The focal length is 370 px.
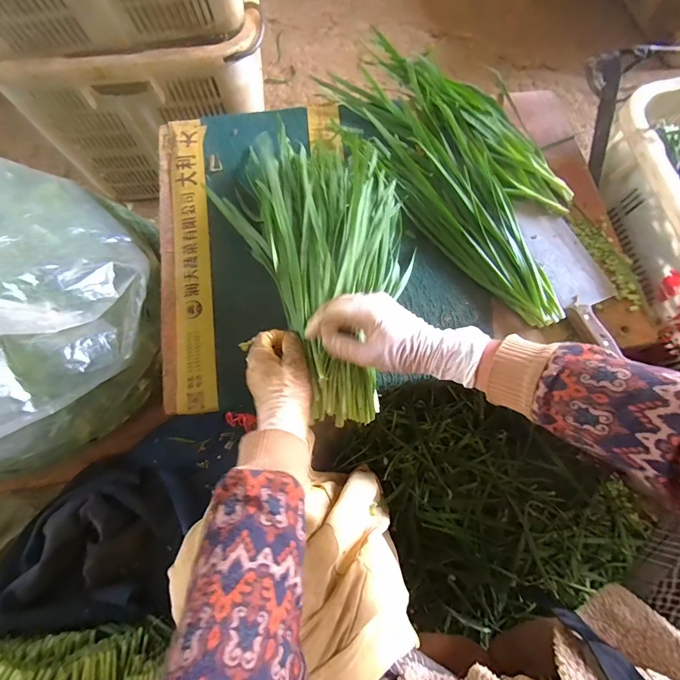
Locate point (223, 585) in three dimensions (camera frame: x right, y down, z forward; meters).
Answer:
(-0.073, 0.154, 0.230)

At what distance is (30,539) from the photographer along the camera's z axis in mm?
631

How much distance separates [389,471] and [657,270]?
0.55 m

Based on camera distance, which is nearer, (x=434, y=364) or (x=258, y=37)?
(x=434, y=364)

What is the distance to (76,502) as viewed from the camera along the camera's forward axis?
2.064 feet

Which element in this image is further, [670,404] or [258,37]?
[258,37]

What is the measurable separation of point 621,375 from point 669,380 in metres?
0.03

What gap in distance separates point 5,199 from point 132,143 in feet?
1.03

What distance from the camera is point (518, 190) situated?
560mm

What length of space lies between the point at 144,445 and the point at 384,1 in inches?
58.10

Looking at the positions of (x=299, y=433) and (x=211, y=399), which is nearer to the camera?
(x=299, y=433)

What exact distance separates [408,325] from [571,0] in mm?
1687

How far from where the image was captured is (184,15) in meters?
0.55

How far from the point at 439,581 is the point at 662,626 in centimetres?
35.3

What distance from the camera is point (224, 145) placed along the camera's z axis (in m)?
0.59

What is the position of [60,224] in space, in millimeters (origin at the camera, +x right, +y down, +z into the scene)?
(-386, -159, 506)

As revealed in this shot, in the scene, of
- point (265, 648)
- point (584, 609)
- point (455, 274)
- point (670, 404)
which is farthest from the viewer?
point (455, 274)

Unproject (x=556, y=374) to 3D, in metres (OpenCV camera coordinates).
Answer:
(0.170, 0.027, 0.288)

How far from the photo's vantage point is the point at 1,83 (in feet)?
1.92

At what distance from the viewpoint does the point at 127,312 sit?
0.49m

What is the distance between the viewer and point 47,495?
72.1 centimetres

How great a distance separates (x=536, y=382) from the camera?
0.968ft

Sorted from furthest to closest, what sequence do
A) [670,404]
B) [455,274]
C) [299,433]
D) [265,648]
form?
[455,274], [299,433], [670,404], [265,648]
